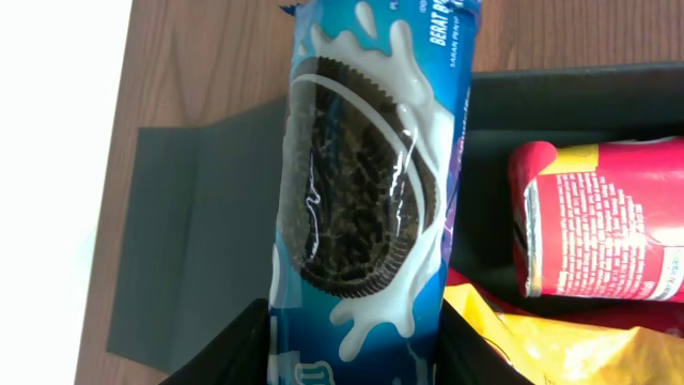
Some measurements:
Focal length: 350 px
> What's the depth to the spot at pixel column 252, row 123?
10.7 in
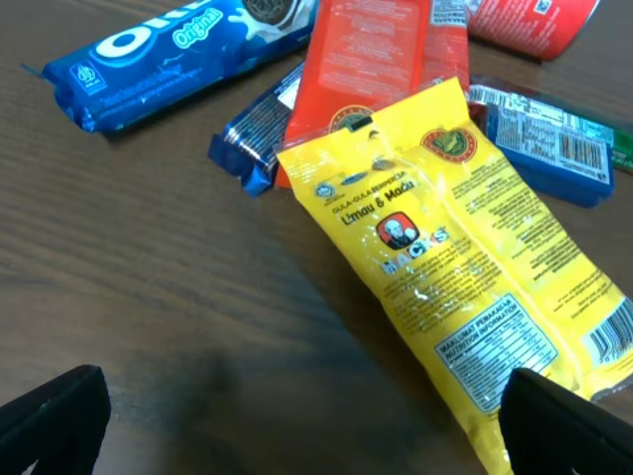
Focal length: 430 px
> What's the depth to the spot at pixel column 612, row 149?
10.1 in
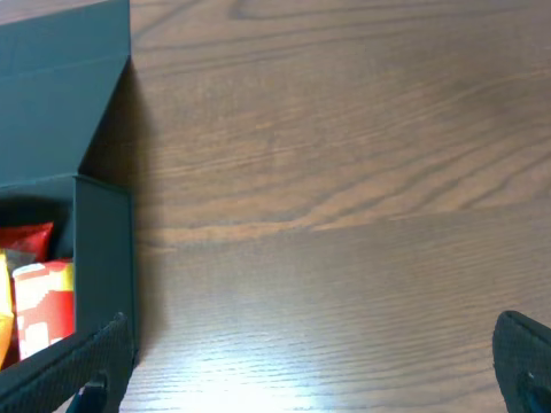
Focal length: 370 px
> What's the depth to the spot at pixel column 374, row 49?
14.8 in
